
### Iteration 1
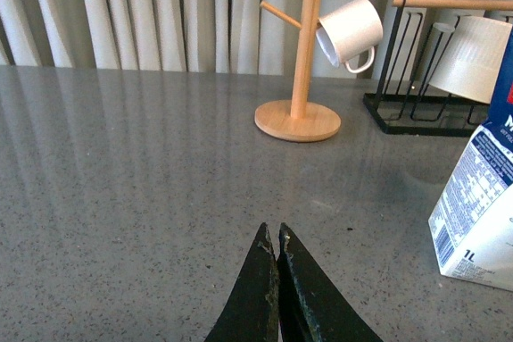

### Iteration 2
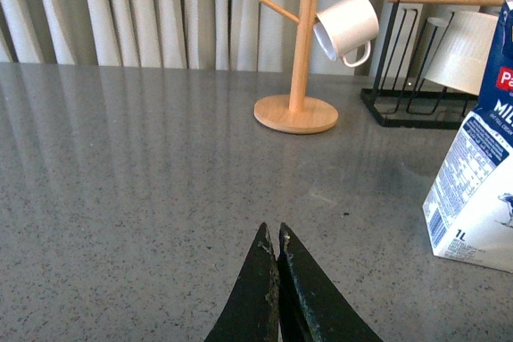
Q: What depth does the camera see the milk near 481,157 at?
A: 0.273 m
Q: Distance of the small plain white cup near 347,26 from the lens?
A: 0.463 m
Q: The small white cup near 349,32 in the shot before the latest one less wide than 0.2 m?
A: Yep
